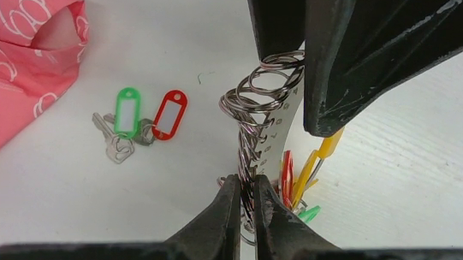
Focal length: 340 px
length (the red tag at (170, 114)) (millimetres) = 49
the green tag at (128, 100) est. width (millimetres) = 22
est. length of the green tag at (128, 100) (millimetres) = 46
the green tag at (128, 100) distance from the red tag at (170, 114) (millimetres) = 41
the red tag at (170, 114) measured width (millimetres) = 22
